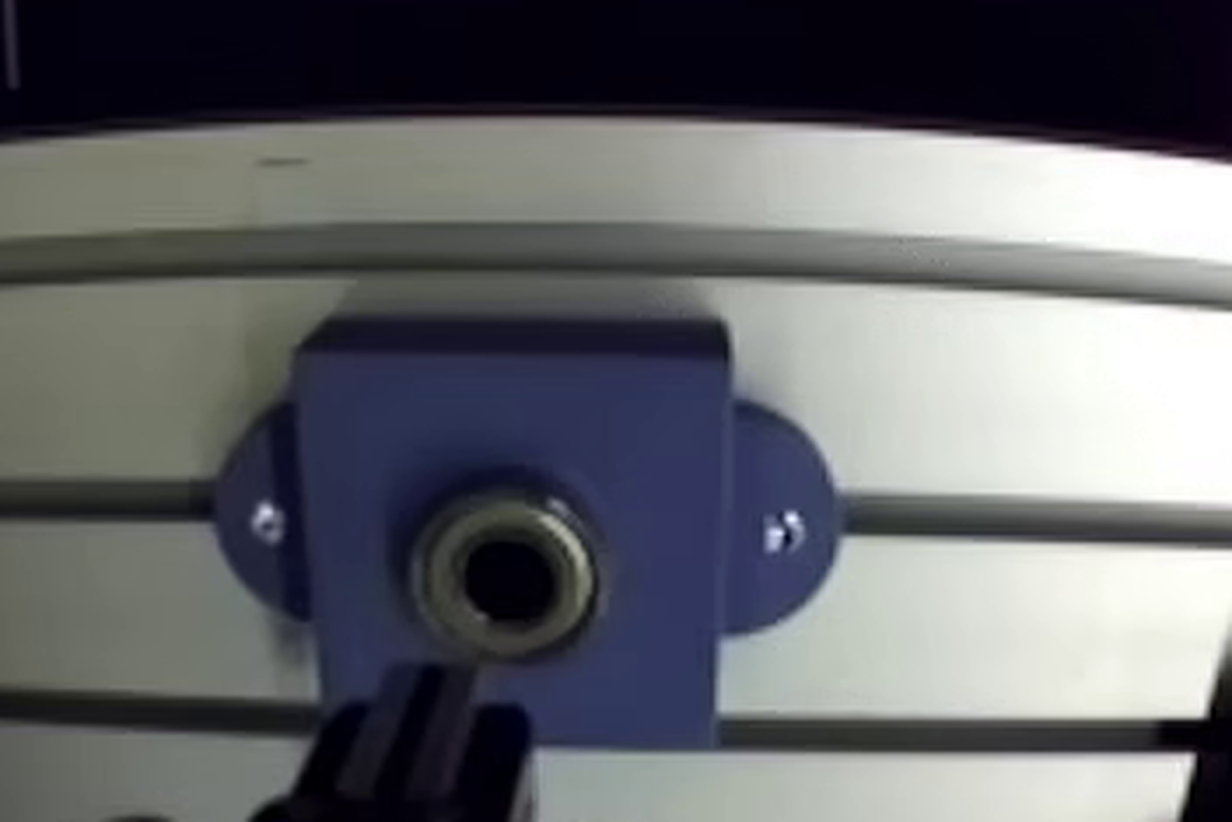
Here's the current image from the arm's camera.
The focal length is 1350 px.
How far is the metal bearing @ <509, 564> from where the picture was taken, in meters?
0.231 m.
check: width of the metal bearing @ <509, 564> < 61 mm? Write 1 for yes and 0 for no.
1
